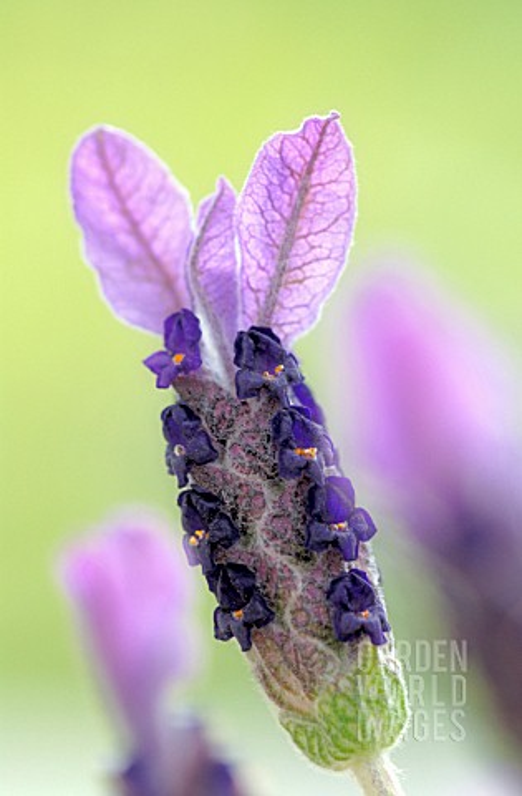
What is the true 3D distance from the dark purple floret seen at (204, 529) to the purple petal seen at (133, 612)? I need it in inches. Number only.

0.9

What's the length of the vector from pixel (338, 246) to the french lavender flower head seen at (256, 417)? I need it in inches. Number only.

0.6

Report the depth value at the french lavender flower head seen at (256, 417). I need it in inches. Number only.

6.5

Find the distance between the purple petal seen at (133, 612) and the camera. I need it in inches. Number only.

7.2

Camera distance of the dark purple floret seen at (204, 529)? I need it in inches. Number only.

6.4

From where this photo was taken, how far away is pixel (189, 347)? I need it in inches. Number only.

6.6

